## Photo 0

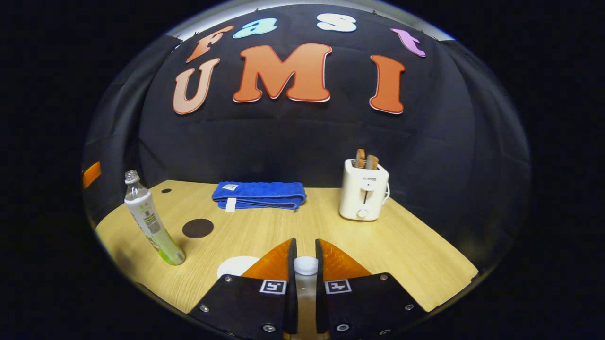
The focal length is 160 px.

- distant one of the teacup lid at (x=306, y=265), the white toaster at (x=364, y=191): the white toaster
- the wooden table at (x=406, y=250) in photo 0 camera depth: 256 mm
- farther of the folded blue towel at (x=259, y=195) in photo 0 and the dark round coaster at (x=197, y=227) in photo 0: the folded blue towel
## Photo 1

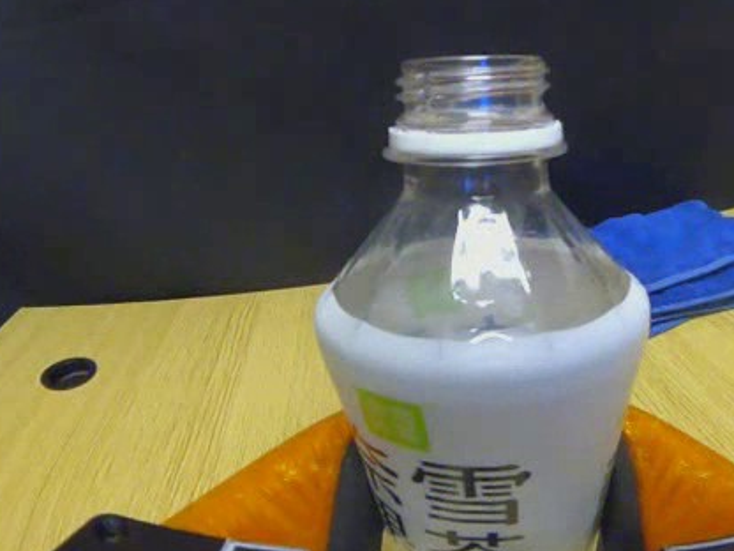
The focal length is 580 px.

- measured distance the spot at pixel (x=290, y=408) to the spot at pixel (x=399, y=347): 313 mm
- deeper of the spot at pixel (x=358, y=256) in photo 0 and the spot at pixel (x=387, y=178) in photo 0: the spot at pixel (x=387, y=178) in photo 0
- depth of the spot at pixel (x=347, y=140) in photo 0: 603 mm
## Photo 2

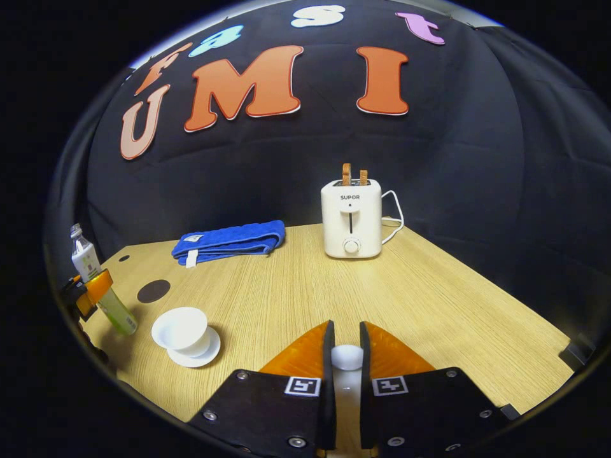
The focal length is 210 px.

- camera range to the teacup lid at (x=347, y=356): 94 mm
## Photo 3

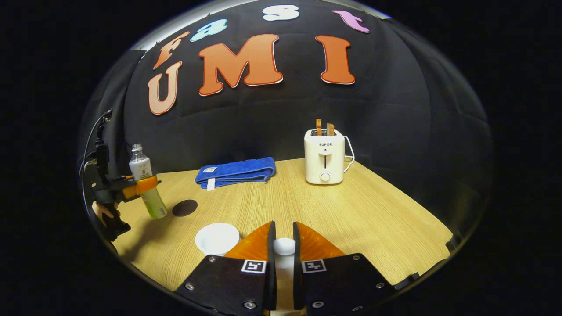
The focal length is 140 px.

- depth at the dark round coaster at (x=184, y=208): 349 mm
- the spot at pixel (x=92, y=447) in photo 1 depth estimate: 344 mm
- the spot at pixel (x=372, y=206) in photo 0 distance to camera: 395 mm
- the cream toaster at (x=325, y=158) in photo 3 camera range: 416 mm
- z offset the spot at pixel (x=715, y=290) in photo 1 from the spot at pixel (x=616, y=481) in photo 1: 237 mm
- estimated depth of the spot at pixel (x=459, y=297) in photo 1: 83 mm
